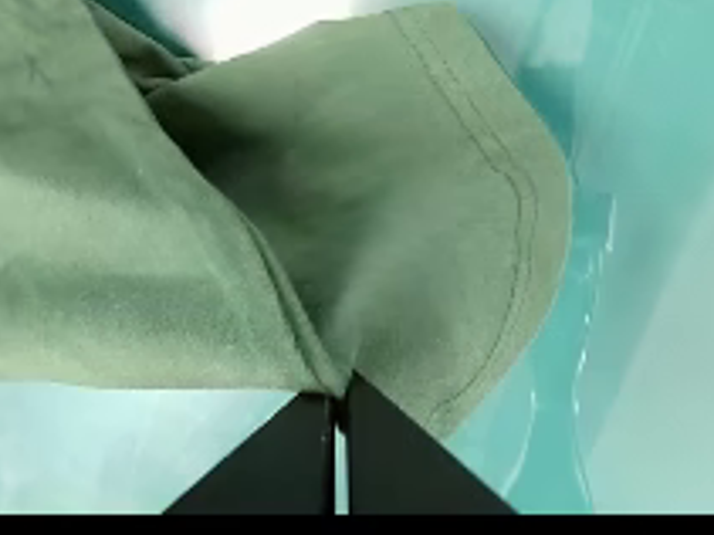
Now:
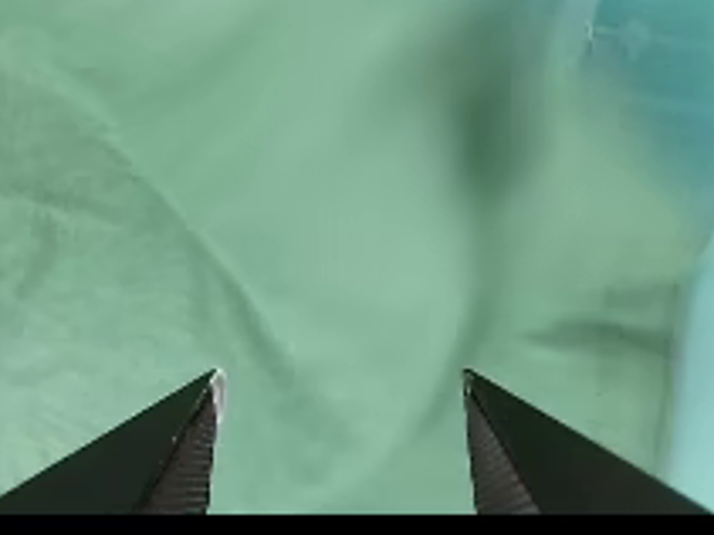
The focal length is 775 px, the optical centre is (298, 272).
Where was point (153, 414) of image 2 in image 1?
on the gripper
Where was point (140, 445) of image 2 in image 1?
on the gripper
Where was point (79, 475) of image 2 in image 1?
on the gripper
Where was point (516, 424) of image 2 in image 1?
on the gripper
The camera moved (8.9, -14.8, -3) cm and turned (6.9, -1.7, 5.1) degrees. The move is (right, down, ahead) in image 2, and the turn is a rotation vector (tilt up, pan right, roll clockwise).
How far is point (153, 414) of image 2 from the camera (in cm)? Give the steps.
Same point in image 1: it moves with the camera, so can't triangulate
Estimated depth ≈ 14.1 cm
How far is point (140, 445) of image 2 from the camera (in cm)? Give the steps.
Same point in image 1: it moves with the camera, so can't triangulate
Estimated depth ≈ 12.8 cm
